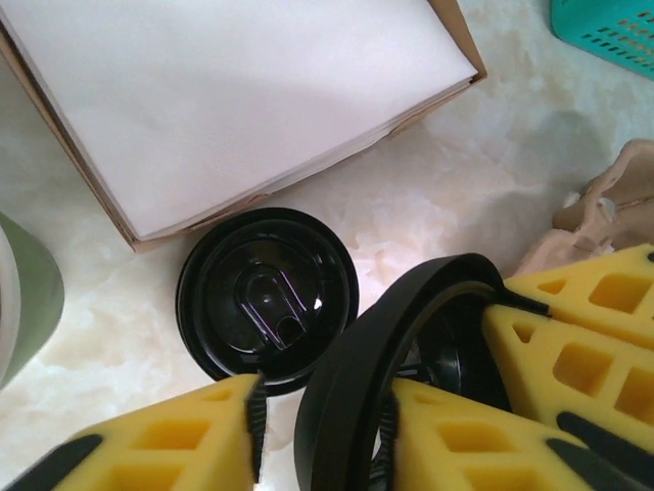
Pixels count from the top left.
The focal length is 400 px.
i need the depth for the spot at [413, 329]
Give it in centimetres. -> It's 8.2 cm away.
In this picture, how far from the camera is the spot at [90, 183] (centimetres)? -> Maybe 15.9 cm.
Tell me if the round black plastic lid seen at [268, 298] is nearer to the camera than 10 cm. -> no
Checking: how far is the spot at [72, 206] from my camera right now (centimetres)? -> Looks like 19.6 cm.
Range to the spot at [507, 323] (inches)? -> 4.1 in, roughly.
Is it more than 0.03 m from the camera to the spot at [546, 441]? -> yes
